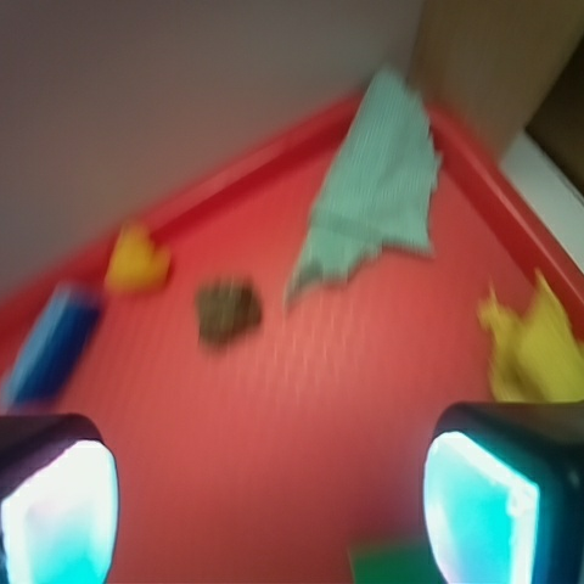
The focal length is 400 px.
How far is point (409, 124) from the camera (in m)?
0.236
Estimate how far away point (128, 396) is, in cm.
23.5
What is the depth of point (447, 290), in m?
0.217
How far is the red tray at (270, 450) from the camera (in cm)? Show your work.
True span ≈ 23.1 cm
Edges: (207, 179), (416, 536)
Apparent span = √((416 - 207)² + (536 - 179)²) = 414 px
Distance = focal length × true span / apparent span = 400 × 23.1 / 414 = 22.3 cm
